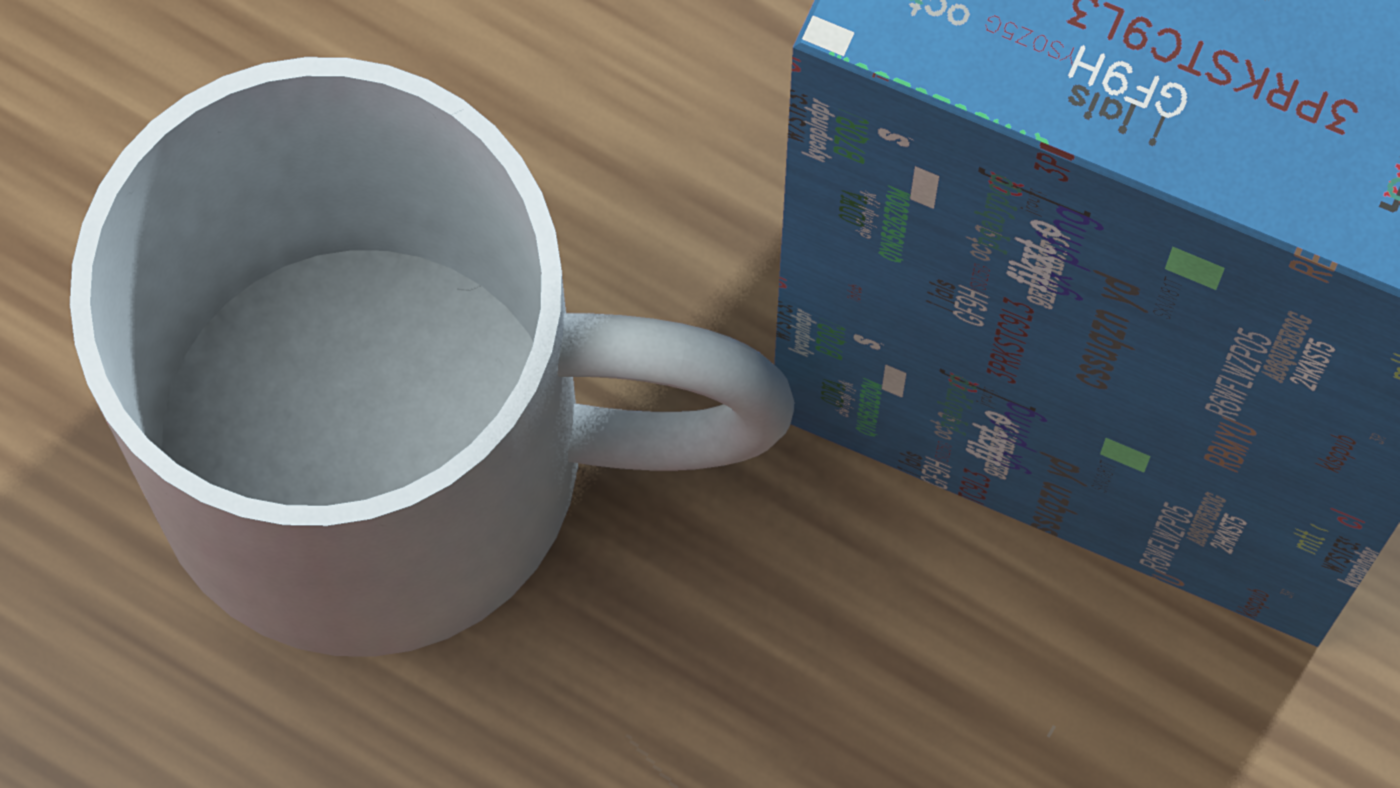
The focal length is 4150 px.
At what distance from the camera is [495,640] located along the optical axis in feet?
2.34

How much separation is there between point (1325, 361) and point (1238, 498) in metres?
0.08

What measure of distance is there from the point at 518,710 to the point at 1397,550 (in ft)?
0.51

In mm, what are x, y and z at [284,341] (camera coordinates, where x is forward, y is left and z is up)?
(723, 72, 9)

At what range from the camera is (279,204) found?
0.70 m

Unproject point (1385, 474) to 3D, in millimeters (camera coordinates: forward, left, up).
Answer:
(610, -101, -12)

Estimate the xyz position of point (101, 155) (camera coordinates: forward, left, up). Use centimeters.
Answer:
(73.7, 10.6, 4.2)

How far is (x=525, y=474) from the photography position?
0.66m

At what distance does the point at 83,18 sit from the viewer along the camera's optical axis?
744 mm

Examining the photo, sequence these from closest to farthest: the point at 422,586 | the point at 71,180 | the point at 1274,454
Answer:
1. the point at 1274,454
2. the point at 422,586
3. the point at 71,180

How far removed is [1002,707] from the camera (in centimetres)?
70.9

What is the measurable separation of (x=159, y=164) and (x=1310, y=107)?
0.636ft

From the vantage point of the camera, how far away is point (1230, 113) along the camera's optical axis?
0.55m

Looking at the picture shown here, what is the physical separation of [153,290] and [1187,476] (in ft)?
0.56

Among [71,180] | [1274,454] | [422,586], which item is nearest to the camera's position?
[1274,454]

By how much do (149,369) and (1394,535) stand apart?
215 mm

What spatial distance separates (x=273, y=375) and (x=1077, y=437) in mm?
149

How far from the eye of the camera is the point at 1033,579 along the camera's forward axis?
0.71 meters

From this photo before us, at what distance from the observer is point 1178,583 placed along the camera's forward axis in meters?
0.71

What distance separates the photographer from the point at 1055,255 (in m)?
0.58

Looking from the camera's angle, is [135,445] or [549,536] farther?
[549,536]

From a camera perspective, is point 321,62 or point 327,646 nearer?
point 321,62
